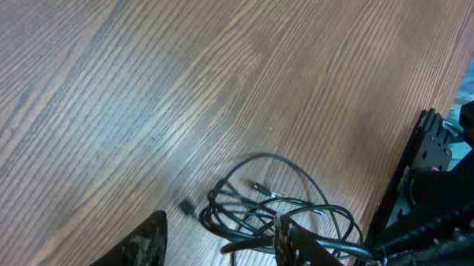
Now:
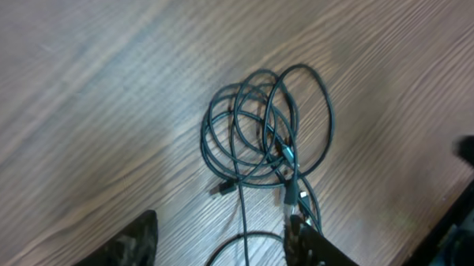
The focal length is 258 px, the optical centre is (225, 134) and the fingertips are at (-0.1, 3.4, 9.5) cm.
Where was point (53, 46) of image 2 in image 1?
out of view
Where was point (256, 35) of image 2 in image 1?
[178, 47]
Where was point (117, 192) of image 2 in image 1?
[86, 214]
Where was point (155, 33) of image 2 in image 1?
[87, 67]
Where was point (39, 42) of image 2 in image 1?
out of view
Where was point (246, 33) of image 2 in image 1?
[170, 47]
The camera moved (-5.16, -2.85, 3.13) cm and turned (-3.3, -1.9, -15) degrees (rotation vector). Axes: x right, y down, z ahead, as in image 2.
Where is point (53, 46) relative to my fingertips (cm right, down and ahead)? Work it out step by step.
Same point in image 1: out of view, so can't triangulate
Estimated depth ~ 24.1 cm
Right of the camera ~ -16.3 cm
Down from the camera ~ -8.3 cm
Offset = (right, down, depth) - fingertips = (-16.3, -8.3, 24.1) - (-0.1, 3.4, 9.5) = (-16.2, -11.7, 14.6) cm
Between the fingers? no
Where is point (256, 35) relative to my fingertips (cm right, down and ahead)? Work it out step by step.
Same point in image 1: (178, 47)
Lens distortion: small
Without the rotation = (178, 47) rotated by (3.3, 1.9, 15) degrees = (212, 22)
Shift in x = 212 - 256 = -44 px
Pixels from centre = 212 - 225 = -13 px
Depth = (focal length * move right - pixels from centre * move ahead) / shift = (258 * (-5.16) - (-13) * 3.13) / (-44) = (-1331.28 - (-40.69)) / (-44) = -1290.59 / (-44) = 29.3 cm
Right of the camera ~ 3.6 cm
Down from the camera ~ -11.4 cm
Offset = (right, down, depth) - fingertips = (3.6, -11.4, 29.3) - (-0.1, 3.4, 9.5) = (3.7, -14.8, 19.8) cm
Between the fingers? no
